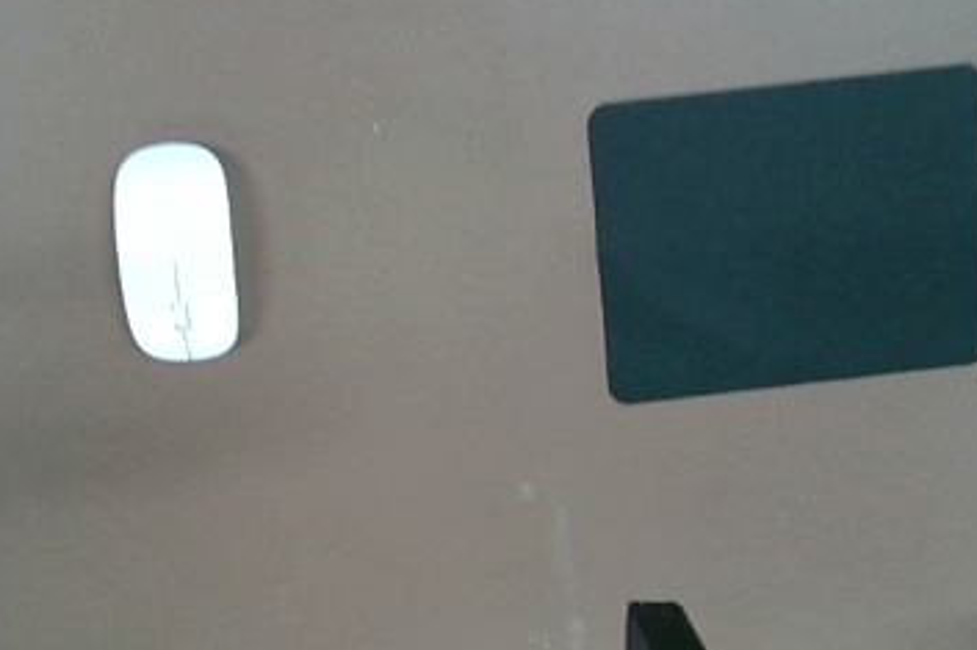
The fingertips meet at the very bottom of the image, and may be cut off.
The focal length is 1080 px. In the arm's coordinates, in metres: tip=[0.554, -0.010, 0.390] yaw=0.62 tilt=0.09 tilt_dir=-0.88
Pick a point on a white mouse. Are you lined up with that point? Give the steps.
White mouse: at (172, 208)
Spot straight below the gripper: (356, 201)
Gap right in the picture ≈ -0.093 m
Gap up in the picture ≈ 0.000 m
Picture right, in the arm's axes = (cos(yaw), sin(yaw)) = (cos(0.62), sin(0.62)) = (0.814, 0.581)
Picture up, in the arm's axes = (-sin(yaw), cos(yaw)) = (-0.581, 0.814)
Move = gap right · picture right + gap up · picture up = -0.093 · (0.814, 0.581) + 0.000 · (-0.581, 0.814) = (-0.076, -0.054) m
New position = tip + move = (0.554, -0.010) + (-0.076, -0.054) = (0.478, -0.064) m
Length of the move = √((-0.076)² + (-0.054)²) = 0.093 m
Lined up (within 0.02 m)? 0.093 ≥ 0.02, so no
